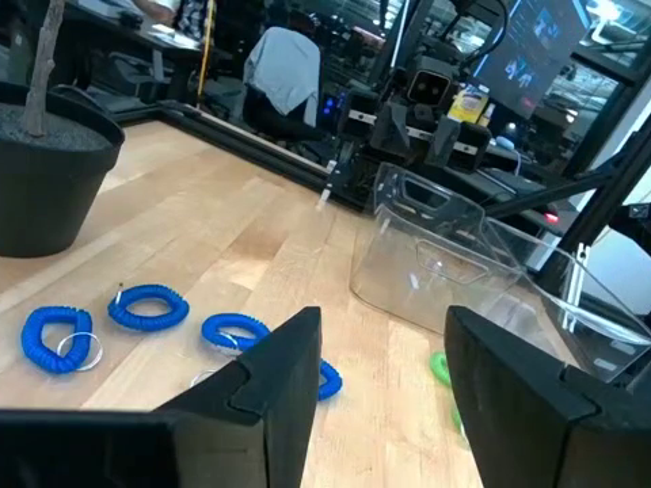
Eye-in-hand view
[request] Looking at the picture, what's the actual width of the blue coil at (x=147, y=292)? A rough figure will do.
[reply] roughly 57 mm
